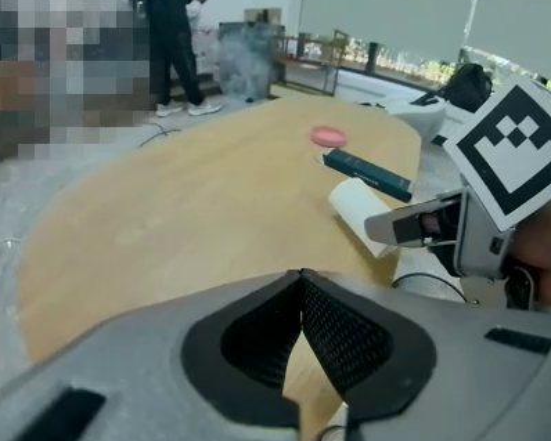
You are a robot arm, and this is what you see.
Question: Please determine how far apart the surface at column 464, row 94 and the surface at column 236, row 55 are.
Answer: My estimate is 7.1 feet.

Question: I need to know if the surface at column 176, row 114 is closer than 10 feet to the camera. Answer yes or no.
Answer: Yes

Question: Which is more close to camera, the surface at column 439, row 172 or the surface at column 236, row 55?
Answer: The surface at column 439, row 172, it seems.

Question: Tell me the distance between the camera and the surface at column 231, row 51.
Answer: 5.3 feet, roughly.

